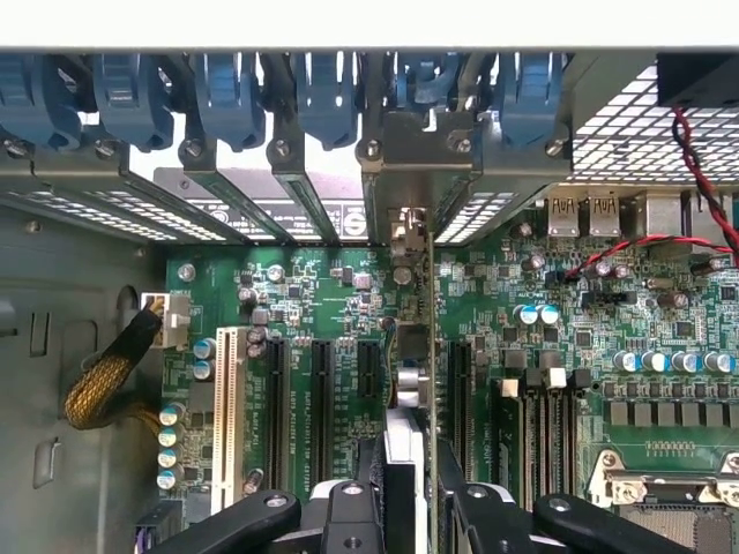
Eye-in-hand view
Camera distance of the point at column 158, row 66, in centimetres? 9.4
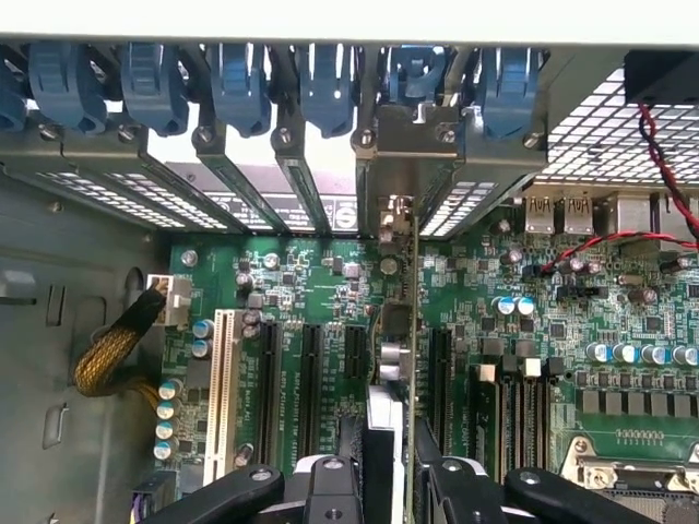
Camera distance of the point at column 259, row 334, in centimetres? 21.0
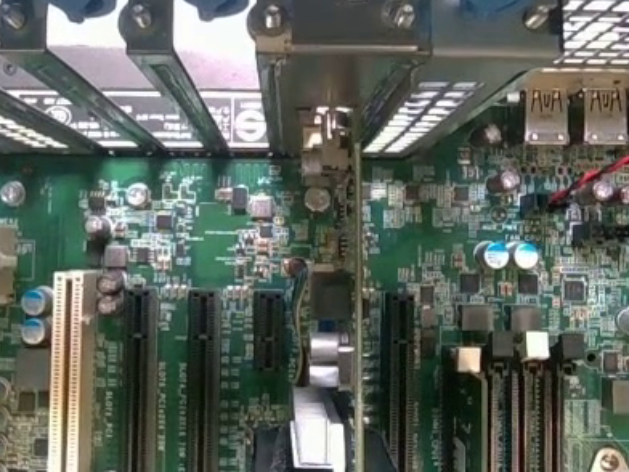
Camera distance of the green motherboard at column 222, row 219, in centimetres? 20.6
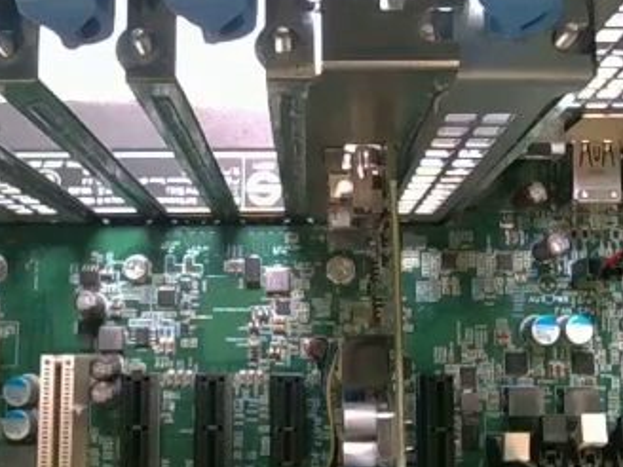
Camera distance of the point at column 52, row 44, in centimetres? 11.1
